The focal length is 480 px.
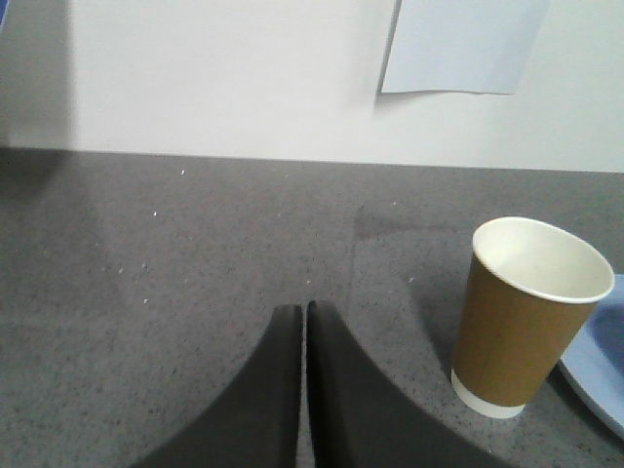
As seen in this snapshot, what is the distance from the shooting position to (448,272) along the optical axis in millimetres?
509

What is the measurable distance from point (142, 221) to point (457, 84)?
457mm

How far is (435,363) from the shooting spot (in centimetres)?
40.3

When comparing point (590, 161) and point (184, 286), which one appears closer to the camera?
point (184, 286)

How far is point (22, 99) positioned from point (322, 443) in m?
0.700

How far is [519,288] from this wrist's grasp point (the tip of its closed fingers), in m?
0.224

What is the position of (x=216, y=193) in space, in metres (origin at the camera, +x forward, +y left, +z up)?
(0.615, 0.107, 0.024)

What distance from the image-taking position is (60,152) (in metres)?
0.677

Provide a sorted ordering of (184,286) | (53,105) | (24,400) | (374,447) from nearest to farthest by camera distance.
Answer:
(374,447) < (24,400) < (184,286) < (53,105)

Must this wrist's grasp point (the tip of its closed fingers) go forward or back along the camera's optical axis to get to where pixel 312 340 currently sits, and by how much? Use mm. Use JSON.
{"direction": "back", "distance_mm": 21}

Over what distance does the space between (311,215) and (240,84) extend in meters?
0.223

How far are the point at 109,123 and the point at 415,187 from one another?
43.3 cm

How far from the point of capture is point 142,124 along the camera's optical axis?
2.262ft

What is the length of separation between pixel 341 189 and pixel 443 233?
145mm

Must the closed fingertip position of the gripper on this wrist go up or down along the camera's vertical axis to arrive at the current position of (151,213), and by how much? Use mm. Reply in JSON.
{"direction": "up", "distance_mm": 29}

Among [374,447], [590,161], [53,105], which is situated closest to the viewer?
[374,447]

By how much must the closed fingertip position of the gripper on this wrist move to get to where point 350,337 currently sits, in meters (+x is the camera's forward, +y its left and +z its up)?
(-0.023, -0.010, 0.005)

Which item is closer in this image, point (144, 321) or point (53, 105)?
point (144, 321)

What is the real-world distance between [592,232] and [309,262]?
367mm

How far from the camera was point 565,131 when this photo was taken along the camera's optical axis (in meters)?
0.723

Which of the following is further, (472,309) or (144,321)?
(144,321)

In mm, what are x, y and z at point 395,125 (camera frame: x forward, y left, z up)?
(710, -139, 128)

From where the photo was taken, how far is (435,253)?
0.537m

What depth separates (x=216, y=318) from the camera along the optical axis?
0.426 metres

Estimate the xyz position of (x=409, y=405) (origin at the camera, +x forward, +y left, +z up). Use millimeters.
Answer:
(75, -17, -30)

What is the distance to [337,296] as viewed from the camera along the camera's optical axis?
0.463 m

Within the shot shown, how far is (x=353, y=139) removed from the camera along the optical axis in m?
0.722
